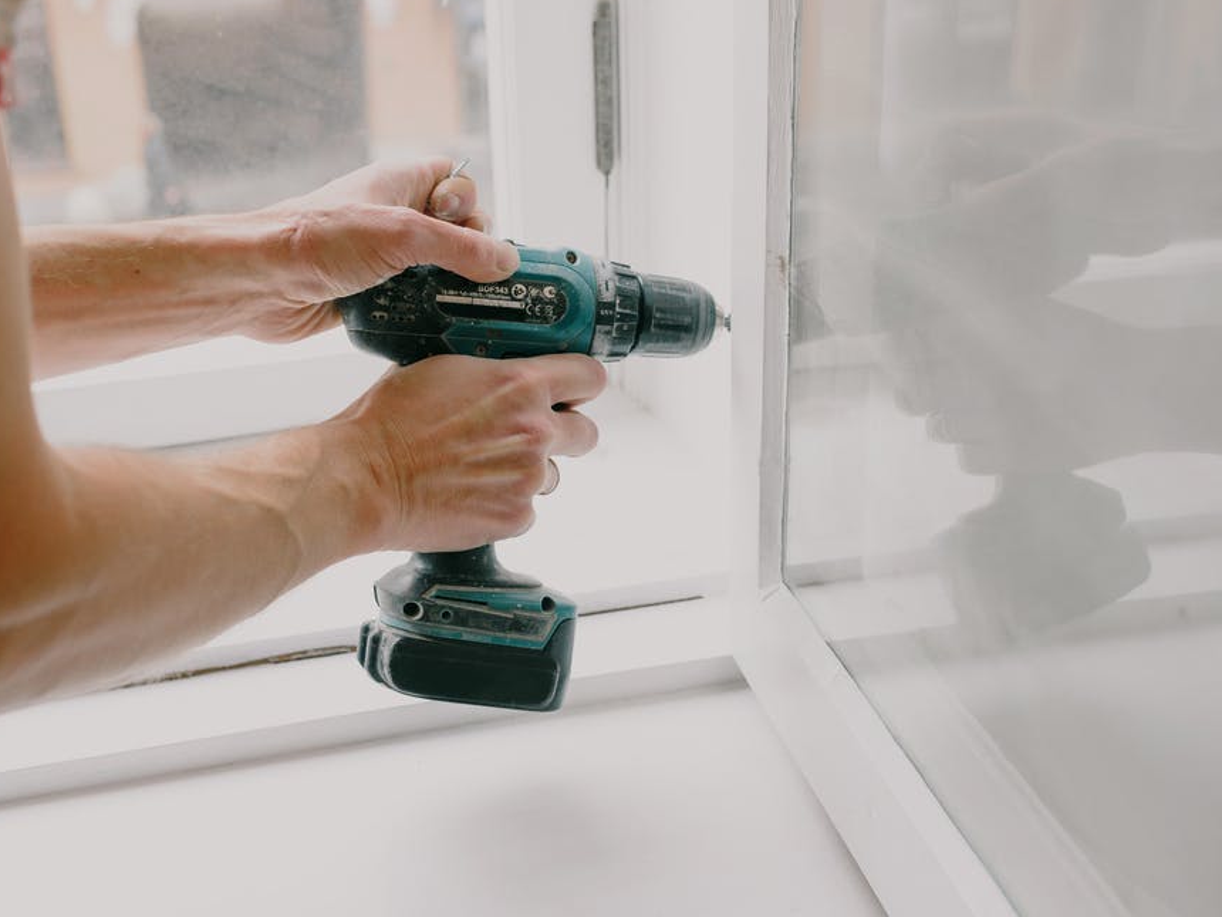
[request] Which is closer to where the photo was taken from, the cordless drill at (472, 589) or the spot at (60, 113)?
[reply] cordless drill at (472, 589)
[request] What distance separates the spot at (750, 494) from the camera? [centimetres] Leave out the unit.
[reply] 81.3
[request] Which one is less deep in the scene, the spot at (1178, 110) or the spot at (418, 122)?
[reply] spot at (1178, 110)
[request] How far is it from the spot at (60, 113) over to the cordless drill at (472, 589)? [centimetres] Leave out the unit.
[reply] 45.8
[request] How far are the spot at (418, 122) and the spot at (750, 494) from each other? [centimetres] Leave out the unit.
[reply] 40.0
